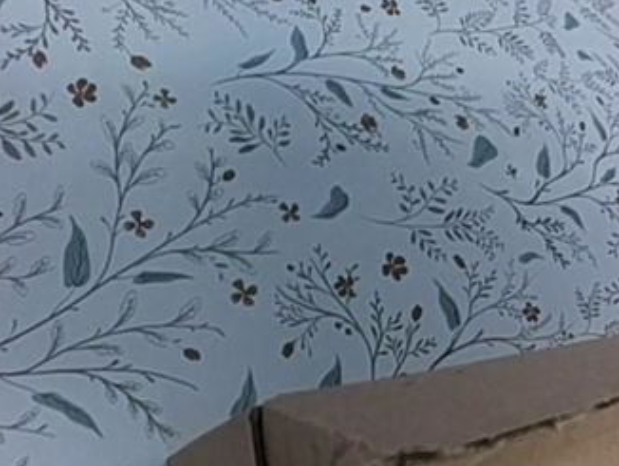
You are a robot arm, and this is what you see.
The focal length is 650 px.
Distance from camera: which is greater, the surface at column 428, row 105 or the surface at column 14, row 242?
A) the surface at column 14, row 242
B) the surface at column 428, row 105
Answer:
B
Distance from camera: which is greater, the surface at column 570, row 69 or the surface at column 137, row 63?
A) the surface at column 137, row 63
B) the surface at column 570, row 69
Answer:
B
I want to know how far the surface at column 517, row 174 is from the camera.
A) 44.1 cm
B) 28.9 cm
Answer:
A
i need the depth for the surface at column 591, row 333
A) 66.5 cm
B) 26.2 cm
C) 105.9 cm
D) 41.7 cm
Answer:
D
